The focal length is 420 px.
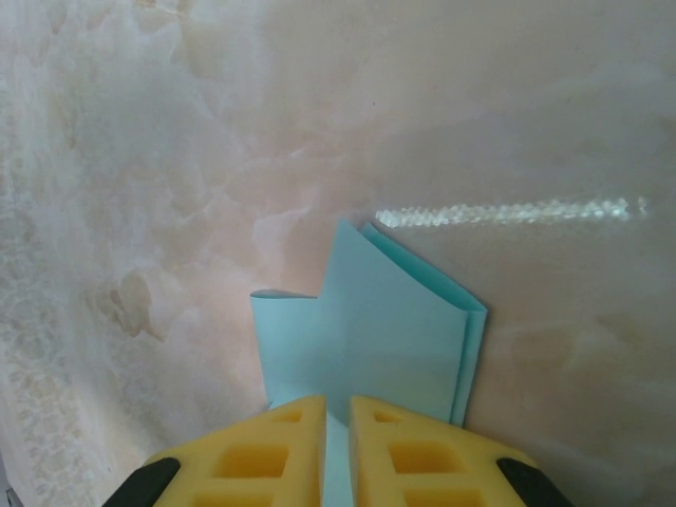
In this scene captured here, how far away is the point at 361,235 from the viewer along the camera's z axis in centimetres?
8.5

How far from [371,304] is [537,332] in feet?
0.126

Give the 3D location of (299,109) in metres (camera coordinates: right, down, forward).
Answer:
(-0.008, -0.032, 0.090)

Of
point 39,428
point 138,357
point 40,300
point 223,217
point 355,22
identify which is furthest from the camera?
point 39,428

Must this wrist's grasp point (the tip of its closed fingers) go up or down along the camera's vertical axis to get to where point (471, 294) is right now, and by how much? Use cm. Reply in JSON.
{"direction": "up", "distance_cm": 2.9}

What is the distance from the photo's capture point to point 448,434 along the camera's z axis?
0.233 feet

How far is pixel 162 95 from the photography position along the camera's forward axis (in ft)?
0.408

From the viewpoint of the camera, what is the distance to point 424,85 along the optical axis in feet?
0.232

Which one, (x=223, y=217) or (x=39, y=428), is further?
(x=39, y=428)

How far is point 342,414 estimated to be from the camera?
4.28 inches

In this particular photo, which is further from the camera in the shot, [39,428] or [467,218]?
[39,428]

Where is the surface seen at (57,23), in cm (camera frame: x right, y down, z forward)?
(-11.3, -9.5, 16.6)

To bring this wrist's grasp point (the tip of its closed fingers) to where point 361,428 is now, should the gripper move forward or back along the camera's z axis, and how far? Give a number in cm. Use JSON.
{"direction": "back", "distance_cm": 2.0}

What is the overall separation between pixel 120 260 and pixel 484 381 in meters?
0.148

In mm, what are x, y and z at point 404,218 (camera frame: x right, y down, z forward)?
(12, -7, 78)

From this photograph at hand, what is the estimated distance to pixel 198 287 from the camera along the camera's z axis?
0.130 meters

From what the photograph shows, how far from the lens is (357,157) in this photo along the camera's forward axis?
0.270ft

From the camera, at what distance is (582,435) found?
6.4 centimetres

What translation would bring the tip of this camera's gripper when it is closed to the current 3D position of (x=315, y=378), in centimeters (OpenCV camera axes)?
(-0.7, -0.2, 2.0)

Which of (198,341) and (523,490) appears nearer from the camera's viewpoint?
(523,490)

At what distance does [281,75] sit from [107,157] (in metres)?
0.101

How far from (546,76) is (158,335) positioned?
14.7cm

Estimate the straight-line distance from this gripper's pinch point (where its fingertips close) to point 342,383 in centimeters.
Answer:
1.4

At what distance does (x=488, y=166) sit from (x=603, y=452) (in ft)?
0.155

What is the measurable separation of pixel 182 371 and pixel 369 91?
0.118 meters

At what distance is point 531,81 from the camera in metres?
0.060

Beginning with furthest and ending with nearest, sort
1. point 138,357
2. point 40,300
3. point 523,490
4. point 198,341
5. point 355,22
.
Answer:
point 40,300
point 138,357
point 198,341
point 355,22
point 523,490
